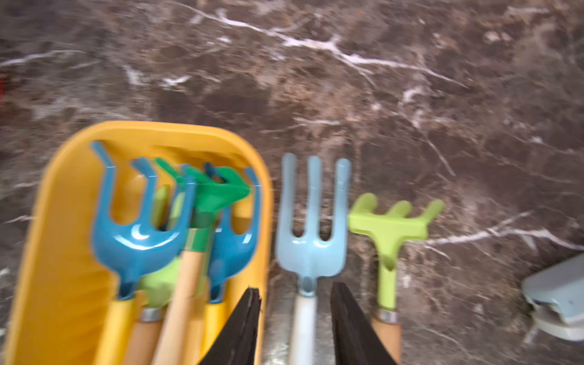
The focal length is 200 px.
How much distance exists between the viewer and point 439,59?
219 mm

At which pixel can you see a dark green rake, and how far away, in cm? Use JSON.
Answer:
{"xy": [218, 193], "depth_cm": 18.5}

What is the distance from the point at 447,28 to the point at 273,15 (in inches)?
7.59

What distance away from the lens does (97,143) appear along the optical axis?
0.157 meters

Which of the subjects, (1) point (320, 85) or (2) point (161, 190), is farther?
(1) point (320, 85)

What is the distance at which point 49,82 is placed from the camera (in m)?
0.232

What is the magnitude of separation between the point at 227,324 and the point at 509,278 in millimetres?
255

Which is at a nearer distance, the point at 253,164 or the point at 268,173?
the point at 253,164

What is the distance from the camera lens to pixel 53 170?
14.6cm

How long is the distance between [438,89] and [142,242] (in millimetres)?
315

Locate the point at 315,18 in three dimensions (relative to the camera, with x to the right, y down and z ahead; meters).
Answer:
(0.030, -0.173, 0.229)

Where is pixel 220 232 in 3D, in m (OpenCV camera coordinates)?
(-0.062, 0.042, 0.186)

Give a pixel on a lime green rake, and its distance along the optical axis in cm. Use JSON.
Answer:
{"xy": [390, 224], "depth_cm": 19.0}

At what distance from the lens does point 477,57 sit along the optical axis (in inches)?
8.56

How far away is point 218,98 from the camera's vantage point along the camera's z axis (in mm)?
221

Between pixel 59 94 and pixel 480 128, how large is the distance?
0.455m

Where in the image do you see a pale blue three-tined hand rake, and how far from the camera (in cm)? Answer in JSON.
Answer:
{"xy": [311, 249], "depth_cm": 19.0}

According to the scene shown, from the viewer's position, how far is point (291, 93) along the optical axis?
0.219 metres

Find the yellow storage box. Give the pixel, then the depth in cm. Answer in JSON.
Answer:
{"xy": [63, 196], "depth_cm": 15.4}

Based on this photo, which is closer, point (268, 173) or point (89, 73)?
point (268, 173)

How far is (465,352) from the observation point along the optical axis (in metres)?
0.182
